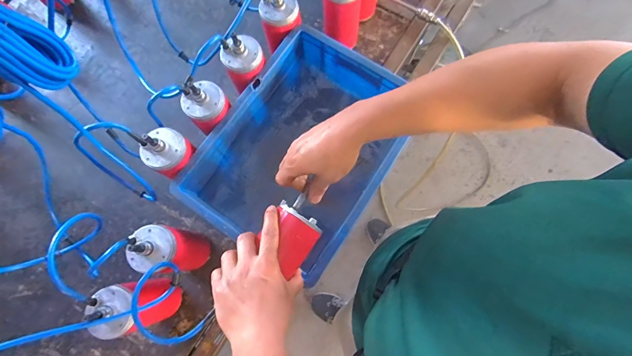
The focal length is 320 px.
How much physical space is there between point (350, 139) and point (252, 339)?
0.26 meters

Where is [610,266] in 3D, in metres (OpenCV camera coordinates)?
(0.173, 0.052, 0.188)

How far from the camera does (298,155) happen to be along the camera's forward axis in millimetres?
415

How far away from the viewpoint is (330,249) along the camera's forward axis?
0.52 meters

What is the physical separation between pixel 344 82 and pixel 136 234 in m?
0.48

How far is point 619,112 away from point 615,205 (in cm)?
10.8

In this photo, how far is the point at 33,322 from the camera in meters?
0.62

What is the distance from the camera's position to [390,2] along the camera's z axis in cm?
78.3

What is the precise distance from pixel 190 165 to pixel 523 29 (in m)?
1.76

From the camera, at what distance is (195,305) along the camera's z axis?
0.63 meters

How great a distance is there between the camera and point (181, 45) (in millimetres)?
772

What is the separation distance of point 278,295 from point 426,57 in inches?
25.01

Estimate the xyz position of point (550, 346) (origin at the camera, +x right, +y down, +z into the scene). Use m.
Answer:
(0.140, 0.101, 0.193)

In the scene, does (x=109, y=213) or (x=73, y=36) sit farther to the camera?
(x=73, y=36)

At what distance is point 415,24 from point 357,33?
13.7 centimetres

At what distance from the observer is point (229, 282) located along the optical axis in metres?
0.41

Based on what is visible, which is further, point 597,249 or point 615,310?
point 597,249

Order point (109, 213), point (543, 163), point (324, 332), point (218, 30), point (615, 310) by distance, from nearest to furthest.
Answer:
1. point (615, 310)
2. point (109, 213)
3. point (218, 30)
4. point (324, 332)
5. point (543, 163)

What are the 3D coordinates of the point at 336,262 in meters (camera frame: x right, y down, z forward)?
(0.089, 0.360, 1.371)

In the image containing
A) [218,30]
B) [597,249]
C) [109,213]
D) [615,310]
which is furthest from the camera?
[218,30]

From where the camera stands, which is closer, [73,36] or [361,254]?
[73,36]

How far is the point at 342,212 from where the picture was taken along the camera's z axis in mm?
640

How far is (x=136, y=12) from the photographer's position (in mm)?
815
